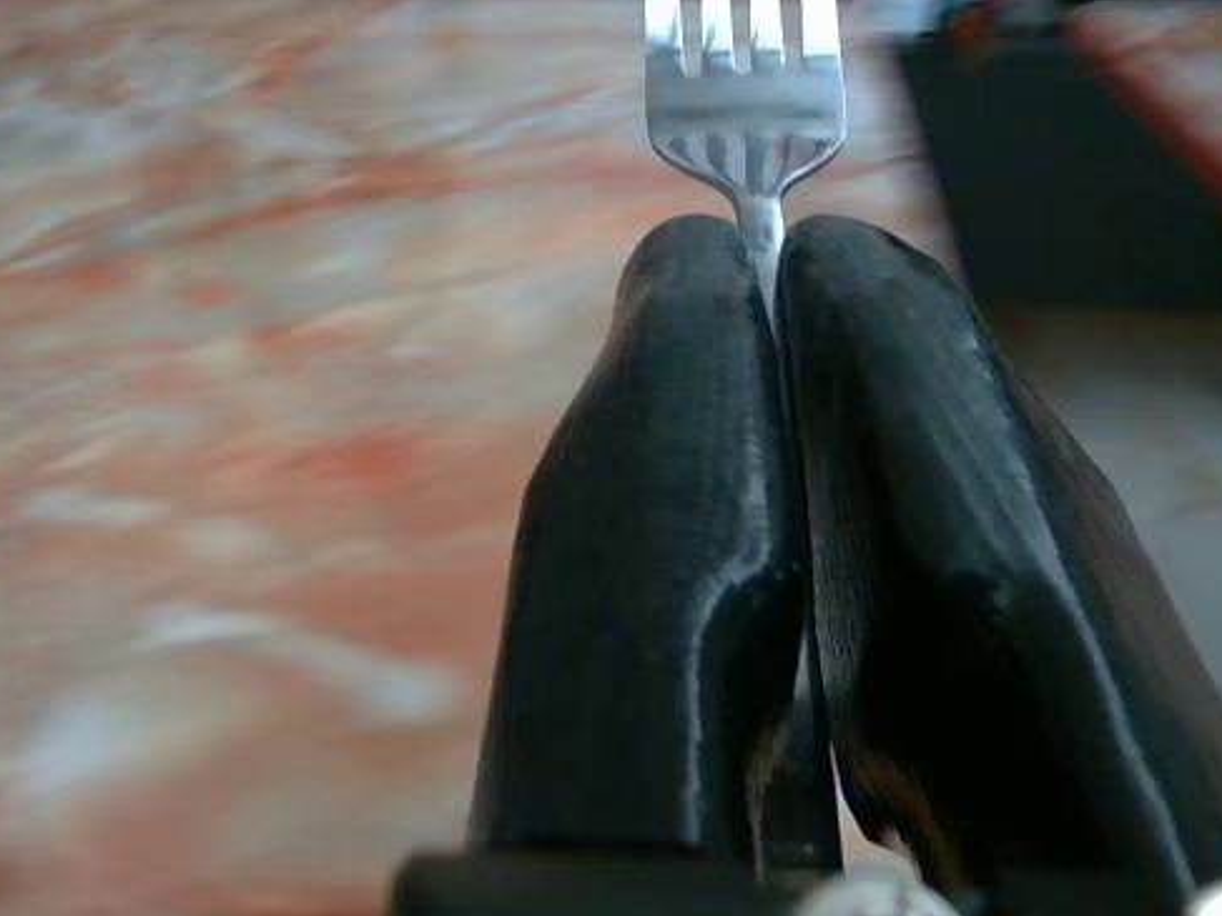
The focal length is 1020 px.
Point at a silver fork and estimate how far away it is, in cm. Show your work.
Position in the image: (749, 131)
Edges: (645, 74), (840, 56)
Span in the image = sqrt((840 - 645)^2 + (74 - 56)^2) = 196 px
Physical span ≈ 2.3 cm
Distance from the camera = focal length * physical span / span in the image = 1020 * 2.3 / 196 = 12.0 cm
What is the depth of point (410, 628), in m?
0.223
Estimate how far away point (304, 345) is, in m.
0.335
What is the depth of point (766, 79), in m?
0.119
